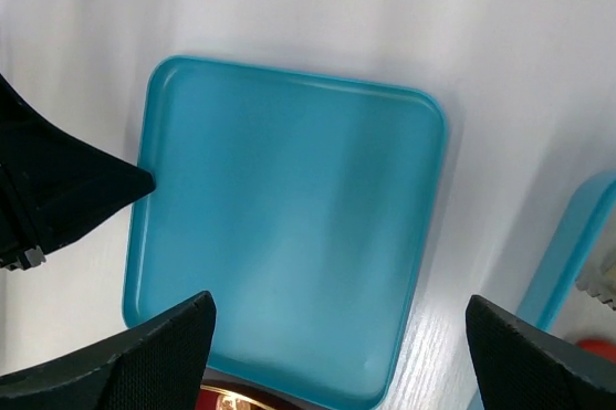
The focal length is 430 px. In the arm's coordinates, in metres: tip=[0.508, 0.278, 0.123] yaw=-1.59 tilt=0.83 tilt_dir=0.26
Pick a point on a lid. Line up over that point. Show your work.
Lid: pixel (292, 201)
Spot straight below the gripper: (391, 268)
Offset right in the image ≈ -0.060 m
Offset up in the image ≈ 0.037 m
Image right, in the arm's axes = (cos(yaw), sin(yaw)) = (cos(-1.59), sin(-1.59)) = (-0.019, -1.000)
Image up, in the arm's axes = (-sin(yaw), cos(yaw)) = (1.000, -0.019)
Move = offset right · image right + offset up · image up = -0.060 · (-0.019, -1.000) + 0.037 · (1.000, -0.019) = (0.038, 0.059) m
Target = tip + move = (0.508, 0.278) + (0.038, 0.059) = (0.546, 0.337) m
Length of the move = √(0.038² + 0.059²) = 0.070 m
Lined up to begin with (within 0.02 m)? 0.070 ≥ 0.02, so no
